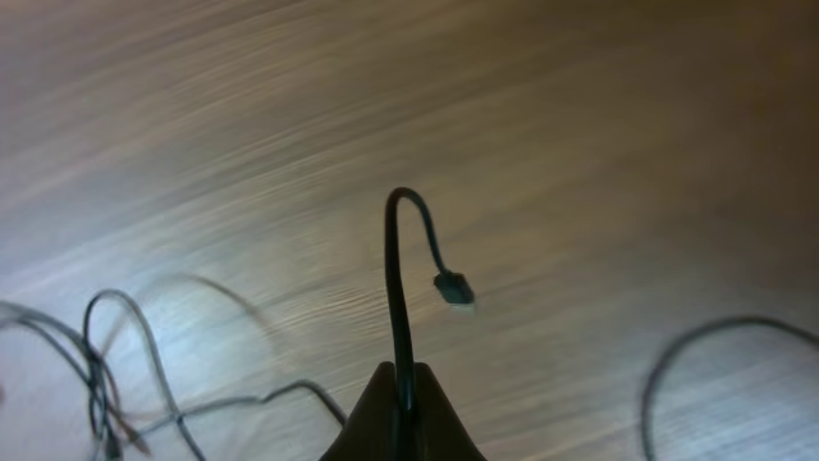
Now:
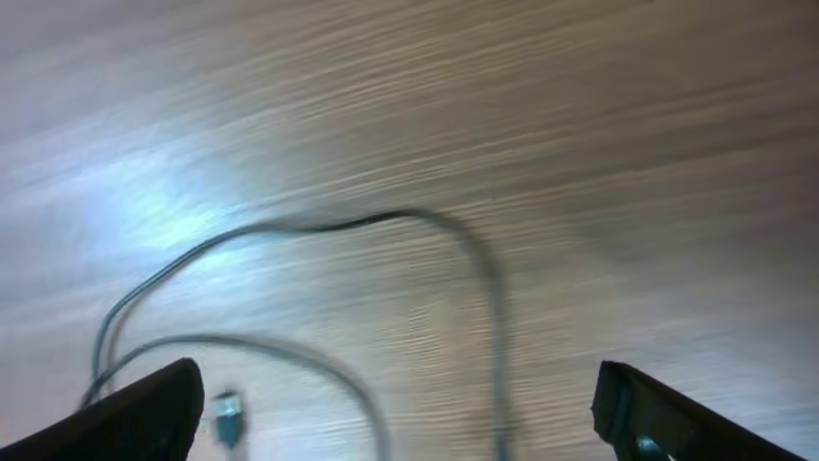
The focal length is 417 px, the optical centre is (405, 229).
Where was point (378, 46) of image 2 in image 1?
[321, 38]
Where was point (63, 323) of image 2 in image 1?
[69, 257]
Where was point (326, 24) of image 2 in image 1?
[288, 27]
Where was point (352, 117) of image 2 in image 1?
[305, 81]
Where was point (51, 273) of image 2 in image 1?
[65, 216]
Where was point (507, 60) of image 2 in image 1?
[402, 41]
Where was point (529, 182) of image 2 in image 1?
[423, 112]
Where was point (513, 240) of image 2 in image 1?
[417, 151]
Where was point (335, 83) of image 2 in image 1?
[294, 62]
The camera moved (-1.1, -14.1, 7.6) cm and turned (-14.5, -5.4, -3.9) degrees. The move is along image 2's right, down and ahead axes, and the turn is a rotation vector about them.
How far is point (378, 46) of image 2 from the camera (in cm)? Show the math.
Match in image 1: (321, 38)
Lens distortion: small
Without the rotation = (321, 38) rotated by (14.5, 5.4, 3.9) degrees = (370, -111)
Shift in y = -111 - 46 = -157 px
Pixels from centre = -111 - 229 = -340 px
Depth = (focal length * move down - pixels from centre * move ahead) / shift = (417 * (-14.1) - (-340) * 7.6) / (-157) = (-5879.7 - (-2584)) / (-157) = -3295.7 / (-157) = 21.0 cm
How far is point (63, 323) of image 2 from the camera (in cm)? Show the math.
Match in image 1: (69, 257)
Lens distortion: small
Without the rotation = (69, 257) rotated by (14.5, 5.4, 3.9) degrees = (126, 131)
Shift in y = 131 - 323 = -192 px
Pixels from centre = 131 - 229 = -98 px
Depth = (focal length * move down - pixels from centre * move ahead) / shift = (417 * (-14.1) - (-98) * 7.6) / (-192) = (-5879.7 - (-744.8)) / (-192) = -5134.9 / (-192) = 26.7 cm
